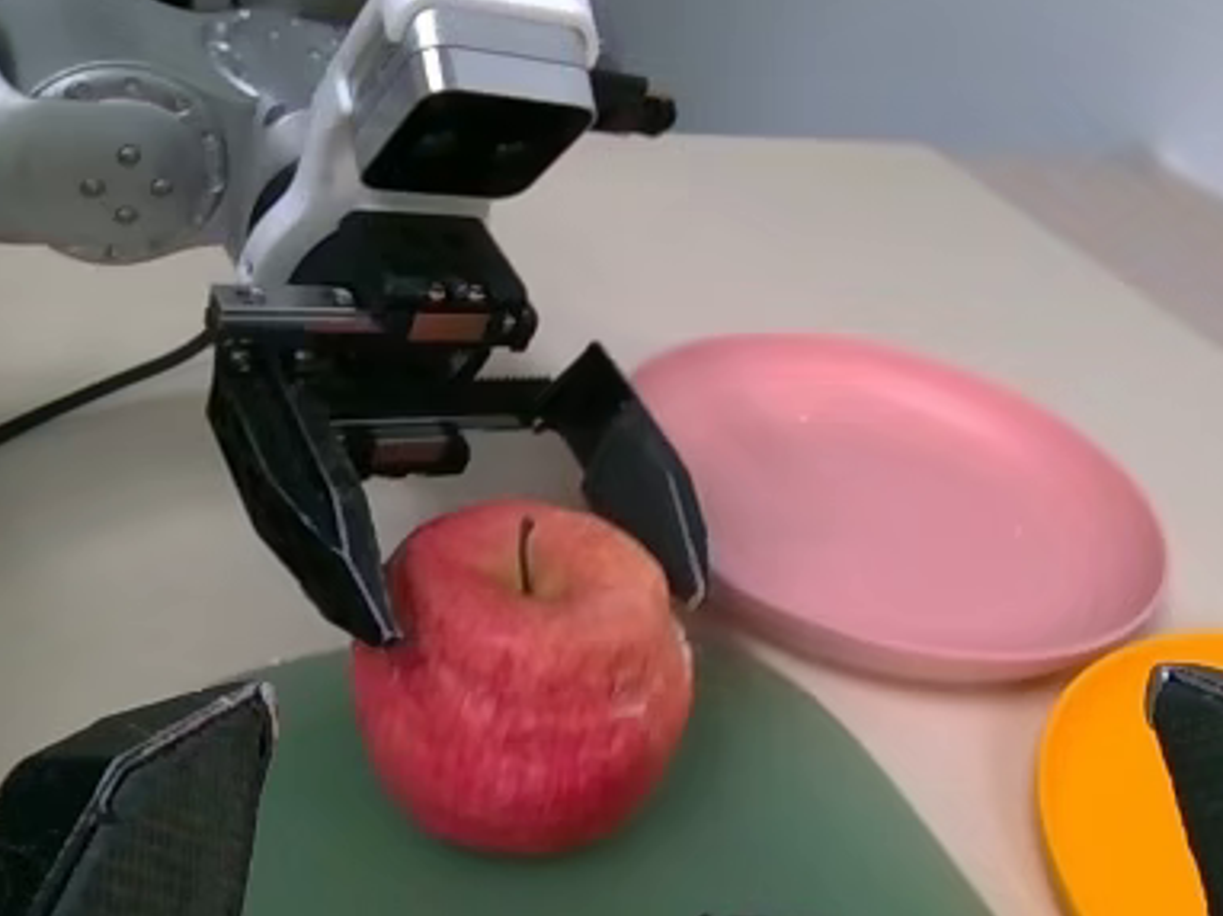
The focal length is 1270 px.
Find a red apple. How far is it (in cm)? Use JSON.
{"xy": [523, 719], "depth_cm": 25.6}
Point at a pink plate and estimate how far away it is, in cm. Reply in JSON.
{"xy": [914, 526], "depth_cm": 45.2}
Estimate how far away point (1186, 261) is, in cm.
72.2
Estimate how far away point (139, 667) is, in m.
0.336
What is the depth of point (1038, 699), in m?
0.382
